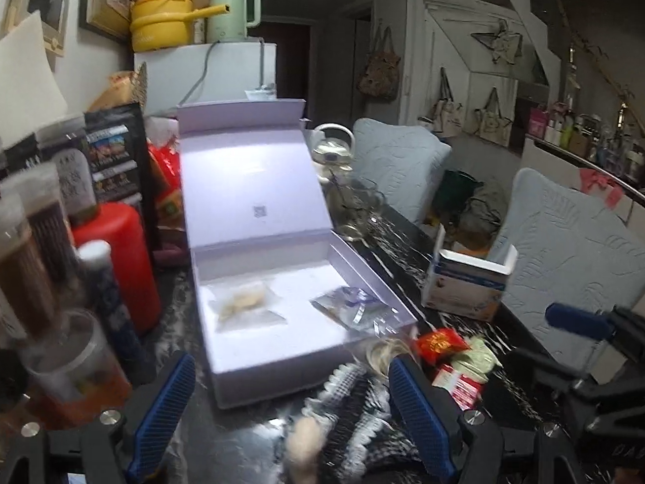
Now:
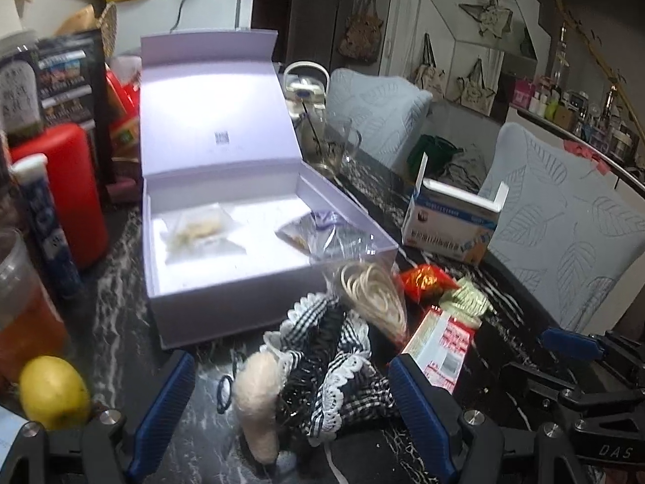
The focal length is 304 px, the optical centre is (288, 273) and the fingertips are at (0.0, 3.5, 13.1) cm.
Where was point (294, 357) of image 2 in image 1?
[331, 421]
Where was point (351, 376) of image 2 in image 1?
[373, 435]
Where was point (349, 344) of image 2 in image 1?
[372, 407]
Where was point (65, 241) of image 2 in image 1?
[128, 315]
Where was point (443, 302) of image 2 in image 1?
[454, 361]
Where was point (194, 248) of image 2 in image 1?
[241, 318]
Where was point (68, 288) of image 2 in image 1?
[129, 352]
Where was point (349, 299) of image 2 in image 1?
[374, 371]
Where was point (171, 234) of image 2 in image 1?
[220, 305]
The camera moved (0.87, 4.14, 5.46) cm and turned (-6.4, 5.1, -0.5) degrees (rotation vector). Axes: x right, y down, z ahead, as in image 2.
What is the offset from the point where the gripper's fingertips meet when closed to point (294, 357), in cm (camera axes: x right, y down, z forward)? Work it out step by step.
Match in image 1: (331, 421)
Lens distortion: too large to triangulate
Estimated depth ≈ 17.5 cm
Right of the camera ≈ 0.3 cm
Down from the camera ≈ 5.0 cm
From the fingertips = (right, down, depth) - fingertips = (0.3, 5.0, 17.5) - (0.0, 3.5, 13.1) = (0.3, 1.5, 4.4) cm
If I closed now, would that point be between the fingertips? no
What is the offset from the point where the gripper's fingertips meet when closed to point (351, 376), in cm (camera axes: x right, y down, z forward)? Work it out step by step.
Match in image 1: (373, 435)
Lens distortion: too large to triangulate
Estimated depth ≈ 16.4 cm
Right of the camera ≈ 3.6 cm
Down from the camera ≈ 5.9 cm
From the fingertips = (right, down, depth) - fingertips = (3.6, 5.9, 16.4) - (0.0, 3.5, 13.1) = (3.6, 2.4, 3.3) cm
If I closed now, would that point be between the fingertips? no
